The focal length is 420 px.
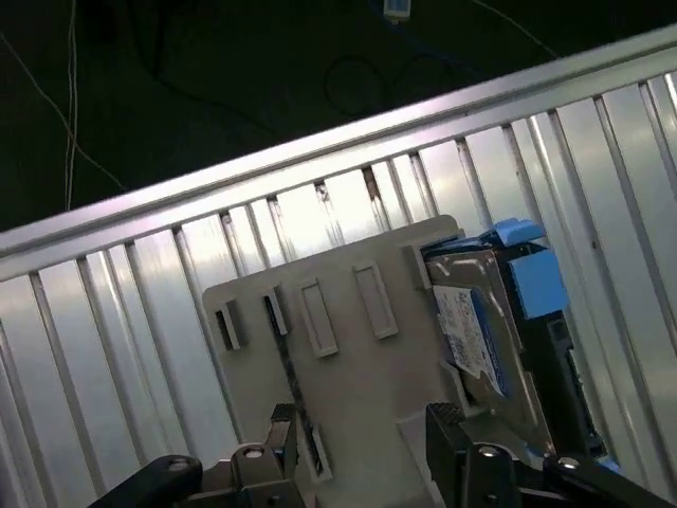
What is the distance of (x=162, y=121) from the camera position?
116.8cm

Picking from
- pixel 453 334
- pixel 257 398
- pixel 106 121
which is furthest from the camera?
pixel 106 121

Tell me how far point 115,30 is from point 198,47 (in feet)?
0.776

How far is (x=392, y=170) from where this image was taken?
34.0 centimetres

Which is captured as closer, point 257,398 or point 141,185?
point 257,398

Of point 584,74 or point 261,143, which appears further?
point 261,143

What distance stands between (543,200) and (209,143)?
1.019 metres

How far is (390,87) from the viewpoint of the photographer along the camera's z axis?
1.178m

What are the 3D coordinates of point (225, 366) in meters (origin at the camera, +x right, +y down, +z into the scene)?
(-0.085, 0.084, 0.326)

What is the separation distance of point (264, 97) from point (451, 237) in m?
1.017

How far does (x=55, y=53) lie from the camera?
1.164 m

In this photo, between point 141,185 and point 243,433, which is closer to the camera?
point 243,433

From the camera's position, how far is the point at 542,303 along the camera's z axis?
177 millimetres

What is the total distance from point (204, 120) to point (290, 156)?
3.111ft

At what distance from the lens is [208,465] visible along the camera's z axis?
0.326 m

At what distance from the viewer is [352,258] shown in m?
0.327

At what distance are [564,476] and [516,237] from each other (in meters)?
0.097

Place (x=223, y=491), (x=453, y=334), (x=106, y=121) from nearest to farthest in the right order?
(x=223, y=491) < (x=453, y=334) < (x=106, y=121)

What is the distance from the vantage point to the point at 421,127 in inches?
13.85

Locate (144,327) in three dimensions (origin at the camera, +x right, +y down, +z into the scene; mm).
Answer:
(-152, 55, 332)

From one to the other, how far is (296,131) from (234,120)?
17.7cm

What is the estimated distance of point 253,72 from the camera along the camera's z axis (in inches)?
46.05

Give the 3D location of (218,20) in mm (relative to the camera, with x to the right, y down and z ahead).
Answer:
(-329, -667, 1166)
